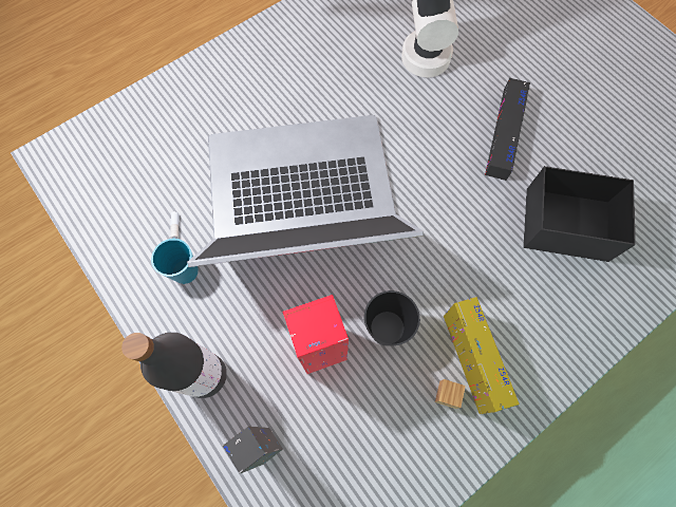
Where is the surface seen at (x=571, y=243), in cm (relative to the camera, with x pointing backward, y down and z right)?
(-86.2, -1.8, 41.2)

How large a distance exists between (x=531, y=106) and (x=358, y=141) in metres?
0.38

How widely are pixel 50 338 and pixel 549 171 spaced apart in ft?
5.79

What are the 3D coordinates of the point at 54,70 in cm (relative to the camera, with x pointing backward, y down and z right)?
(-222.2, -82.5, -127.6)

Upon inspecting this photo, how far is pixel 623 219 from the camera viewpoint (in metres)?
0.87

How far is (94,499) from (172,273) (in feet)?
3.84

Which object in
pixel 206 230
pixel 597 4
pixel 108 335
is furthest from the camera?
pixel 108 335

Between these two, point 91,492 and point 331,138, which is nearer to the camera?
point 331,138

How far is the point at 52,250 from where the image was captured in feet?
6.31

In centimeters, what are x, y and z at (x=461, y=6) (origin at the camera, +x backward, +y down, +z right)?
(-111.9, -56.3, 28.1)

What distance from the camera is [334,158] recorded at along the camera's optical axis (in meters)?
0.97

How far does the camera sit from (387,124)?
1012 mm

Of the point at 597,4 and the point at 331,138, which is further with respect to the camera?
the point at 597,4

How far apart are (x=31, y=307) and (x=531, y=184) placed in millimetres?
1801

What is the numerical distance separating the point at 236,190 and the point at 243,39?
38.1cm

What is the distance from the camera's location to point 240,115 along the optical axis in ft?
3.35

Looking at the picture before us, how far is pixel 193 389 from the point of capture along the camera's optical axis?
2.347ft

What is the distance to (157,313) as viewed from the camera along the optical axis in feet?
2.88

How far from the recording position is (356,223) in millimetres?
875

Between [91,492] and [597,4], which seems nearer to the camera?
[597,4]

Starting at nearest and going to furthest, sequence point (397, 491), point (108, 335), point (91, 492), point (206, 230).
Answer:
point (397, 491) → point (206, 230) → point (91, 492) → point (108, 335)

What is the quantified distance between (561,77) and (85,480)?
6.028ft

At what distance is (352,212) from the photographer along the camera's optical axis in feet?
3.05
